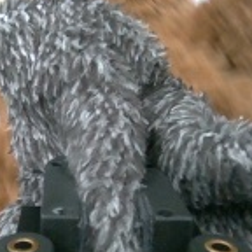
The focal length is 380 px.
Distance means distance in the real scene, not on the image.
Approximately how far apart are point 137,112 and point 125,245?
0.035 meters

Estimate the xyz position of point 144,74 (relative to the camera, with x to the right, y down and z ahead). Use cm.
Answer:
(0.5, -1.6, 12.1)

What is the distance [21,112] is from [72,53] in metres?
0.023

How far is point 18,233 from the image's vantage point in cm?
7.0

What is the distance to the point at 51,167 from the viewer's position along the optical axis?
0.092 m

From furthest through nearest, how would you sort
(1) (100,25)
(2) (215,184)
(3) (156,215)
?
(1) (100,25)
(2) (215,184)
(3) (156,215)

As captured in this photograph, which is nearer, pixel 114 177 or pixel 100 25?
pixel 114 177

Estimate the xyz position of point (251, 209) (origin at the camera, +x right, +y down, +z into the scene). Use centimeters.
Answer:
(3.1, 2.1, 10.1)

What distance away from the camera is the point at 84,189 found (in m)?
0.083

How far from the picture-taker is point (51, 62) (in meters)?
0.106

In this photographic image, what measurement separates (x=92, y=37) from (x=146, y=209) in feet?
0.183

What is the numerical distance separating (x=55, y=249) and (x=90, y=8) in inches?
3.21

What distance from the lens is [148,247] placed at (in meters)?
0.078

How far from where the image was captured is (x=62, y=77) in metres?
0.103

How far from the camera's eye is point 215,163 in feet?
0.319

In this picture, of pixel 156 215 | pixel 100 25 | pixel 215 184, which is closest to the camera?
pixel 156 215

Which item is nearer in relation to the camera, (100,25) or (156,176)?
(156,176)

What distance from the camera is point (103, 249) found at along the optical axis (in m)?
0.073

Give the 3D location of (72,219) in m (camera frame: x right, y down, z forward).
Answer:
(-0.011, 0.018, 0.073)

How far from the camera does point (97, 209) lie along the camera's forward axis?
3.09 inches

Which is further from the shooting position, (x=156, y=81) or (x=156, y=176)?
(x=156, y=81)

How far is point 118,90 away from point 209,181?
0.032 meters

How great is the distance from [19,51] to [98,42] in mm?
24
